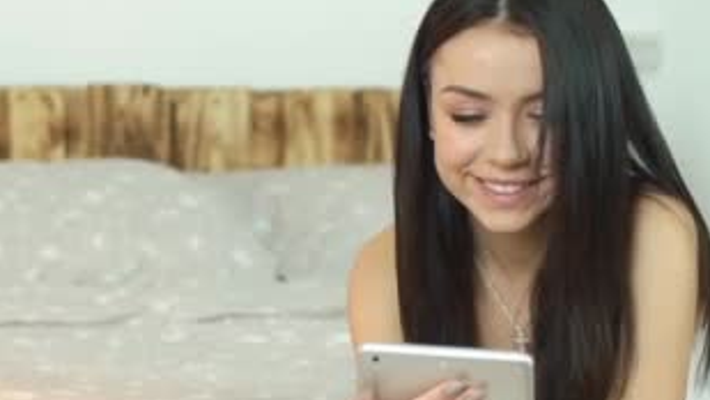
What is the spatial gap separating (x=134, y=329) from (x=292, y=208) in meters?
0.63

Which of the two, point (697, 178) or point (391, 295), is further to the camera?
point (697, 178)

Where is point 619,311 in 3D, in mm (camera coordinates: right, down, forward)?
(245, 104, 1862)

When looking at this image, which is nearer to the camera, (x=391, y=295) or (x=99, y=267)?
(x=391, y=295)

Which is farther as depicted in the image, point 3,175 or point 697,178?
point 697,178

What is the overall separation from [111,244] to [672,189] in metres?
1.46

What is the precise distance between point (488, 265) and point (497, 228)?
20 cm

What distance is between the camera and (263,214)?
354cm

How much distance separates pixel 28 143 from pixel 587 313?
6.08ft

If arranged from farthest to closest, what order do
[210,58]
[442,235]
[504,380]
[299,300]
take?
1. [210,58]
2. [299,300]
3. [442,235]
4. [504,380]

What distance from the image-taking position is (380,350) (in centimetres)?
164

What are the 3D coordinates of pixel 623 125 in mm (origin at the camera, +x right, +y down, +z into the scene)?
(243, -67, 1821)

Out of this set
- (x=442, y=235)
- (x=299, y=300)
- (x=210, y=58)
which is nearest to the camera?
(x=442, y=235)

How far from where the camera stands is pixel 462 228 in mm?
2014

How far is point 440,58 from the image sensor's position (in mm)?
1860

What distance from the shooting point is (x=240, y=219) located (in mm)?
3465

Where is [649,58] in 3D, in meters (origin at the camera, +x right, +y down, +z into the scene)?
(0.61, -0.30, 4.22)

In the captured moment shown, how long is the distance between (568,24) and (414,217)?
28 cm

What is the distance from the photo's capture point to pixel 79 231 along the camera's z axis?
3.22 metres

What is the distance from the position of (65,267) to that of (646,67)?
1561 mm

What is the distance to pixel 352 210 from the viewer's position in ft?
11.5

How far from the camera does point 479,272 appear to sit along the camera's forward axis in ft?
6.69

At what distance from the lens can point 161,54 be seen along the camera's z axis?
12.2 ft
